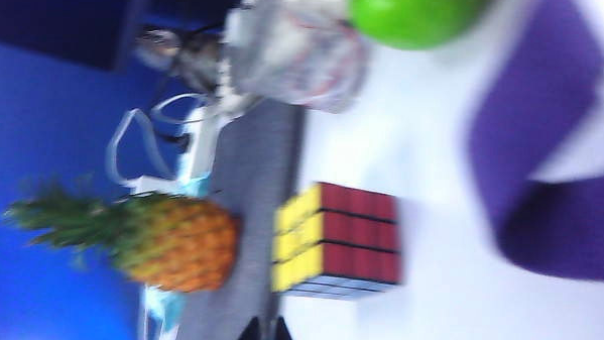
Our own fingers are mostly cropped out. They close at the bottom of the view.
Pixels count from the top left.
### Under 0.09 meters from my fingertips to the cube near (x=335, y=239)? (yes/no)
No

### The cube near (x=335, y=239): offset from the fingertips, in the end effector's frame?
0.021 meters to the right, then 0.106 meters down, then 0.139 meters forward

